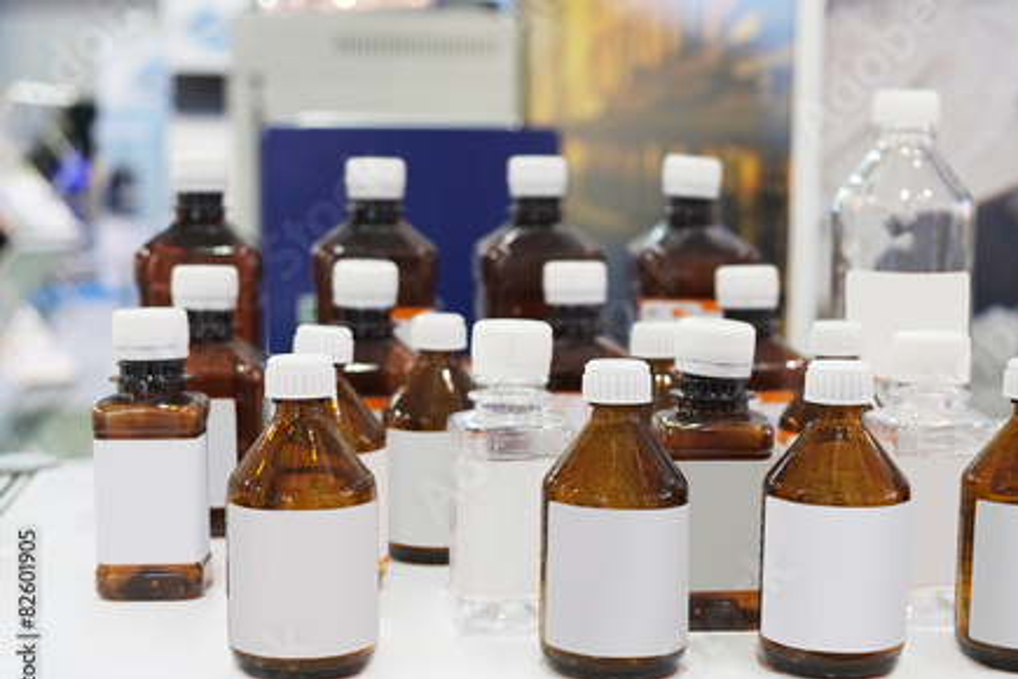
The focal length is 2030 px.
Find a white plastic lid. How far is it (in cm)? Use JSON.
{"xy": [511, 350], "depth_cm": 74.7}
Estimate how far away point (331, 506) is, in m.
0.704
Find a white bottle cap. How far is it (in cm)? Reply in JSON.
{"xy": [932, 357], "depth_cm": 75.9}
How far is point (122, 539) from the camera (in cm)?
78.4
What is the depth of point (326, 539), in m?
0.700
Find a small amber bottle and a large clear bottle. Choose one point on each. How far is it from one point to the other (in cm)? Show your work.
Small amber bottle: pixel (303, 537), depth ≈ 69.8 cm
Large clear bottle: pixel (504, 476), depth ≈ 76.0 cm
Offset in the image plane ≈ 6.9 cm
Depth offset = 76.0 - 69.8 = 6.2 cm
Straight-line distance = √(offset in the image plane² + depth offset²) = √(6.9² + 6.2²) = 9.3 cm
